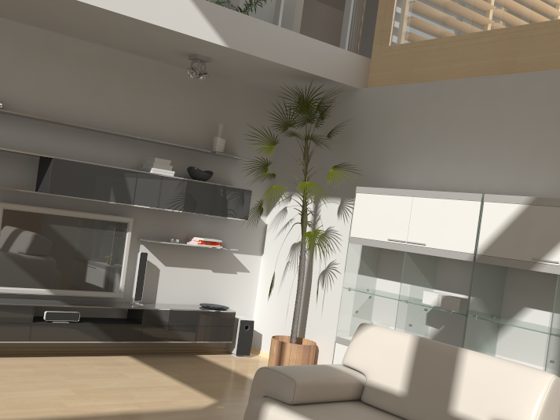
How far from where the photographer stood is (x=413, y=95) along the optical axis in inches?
236

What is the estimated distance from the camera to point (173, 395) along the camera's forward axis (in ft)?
16.8

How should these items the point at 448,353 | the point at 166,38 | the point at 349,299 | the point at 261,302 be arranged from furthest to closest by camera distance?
the point at 261,302 → the point at 349,299 → the point at 166,38 → the point at 448,353

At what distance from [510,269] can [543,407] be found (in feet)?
6.57

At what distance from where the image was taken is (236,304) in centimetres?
715

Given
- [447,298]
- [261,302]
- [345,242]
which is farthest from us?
[261,302]

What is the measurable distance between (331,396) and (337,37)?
1009 cm

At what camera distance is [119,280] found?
6.19m

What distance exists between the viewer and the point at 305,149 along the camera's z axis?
6.32 m

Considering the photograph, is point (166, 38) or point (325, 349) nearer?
point (166, 38)

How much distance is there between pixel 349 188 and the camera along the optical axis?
6458 millimetres

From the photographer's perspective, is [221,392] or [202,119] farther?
[202,119]

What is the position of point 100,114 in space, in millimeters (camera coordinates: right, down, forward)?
(-1573, -842, 6054)

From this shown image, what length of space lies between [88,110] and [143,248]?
4.46 ft

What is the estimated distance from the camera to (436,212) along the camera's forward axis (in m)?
5.19

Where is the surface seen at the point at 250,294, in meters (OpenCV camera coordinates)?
(-0.31, 0.89, 7.26)

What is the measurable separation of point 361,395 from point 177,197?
293 cm

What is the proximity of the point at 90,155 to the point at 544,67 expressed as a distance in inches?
146

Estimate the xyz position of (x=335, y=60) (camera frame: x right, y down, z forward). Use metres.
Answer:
(0.50, -1.33, 6.29)

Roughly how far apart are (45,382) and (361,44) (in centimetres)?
849

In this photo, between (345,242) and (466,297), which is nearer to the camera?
(466,297)

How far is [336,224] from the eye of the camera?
6.53m

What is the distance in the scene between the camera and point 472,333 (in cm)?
493
